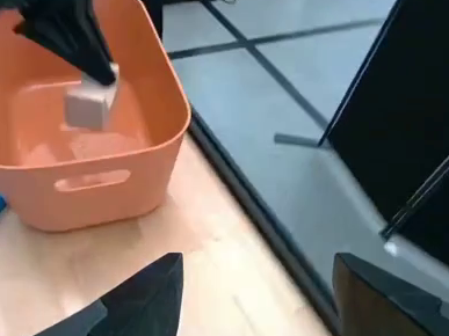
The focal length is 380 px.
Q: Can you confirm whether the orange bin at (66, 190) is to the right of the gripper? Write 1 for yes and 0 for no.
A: 0
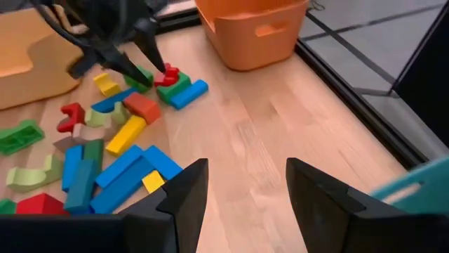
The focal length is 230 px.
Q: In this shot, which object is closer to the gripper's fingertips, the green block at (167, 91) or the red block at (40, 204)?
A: The red block
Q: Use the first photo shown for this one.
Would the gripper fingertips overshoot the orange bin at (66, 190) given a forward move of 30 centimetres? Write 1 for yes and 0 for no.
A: 1
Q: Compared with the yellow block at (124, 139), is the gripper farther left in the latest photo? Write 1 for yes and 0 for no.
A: 0
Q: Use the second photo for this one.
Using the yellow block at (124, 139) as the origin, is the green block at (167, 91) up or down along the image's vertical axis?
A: Up
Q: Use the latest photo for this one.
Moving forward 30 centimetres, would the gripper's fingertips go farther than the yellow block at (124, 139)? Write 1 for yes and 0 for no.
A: 1
